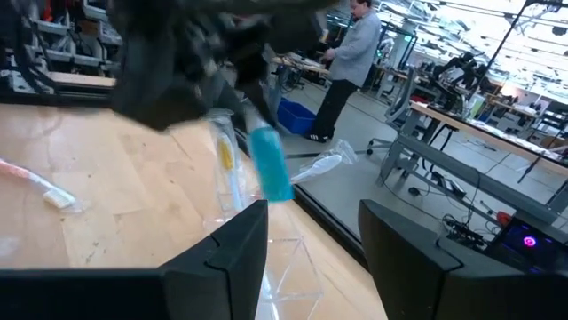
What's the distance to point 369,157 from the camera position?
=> 325.4 centimetres
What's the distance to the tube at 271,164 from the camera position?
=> 25.9 centimetres
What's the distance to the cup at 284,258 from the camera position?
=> 35.1 centimetres
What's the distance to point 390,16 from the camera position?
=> 470.7 centimetres
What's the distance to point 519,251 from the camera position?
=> 181.6 centimetres
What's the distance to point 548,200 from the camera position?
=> 201.1 centimetres
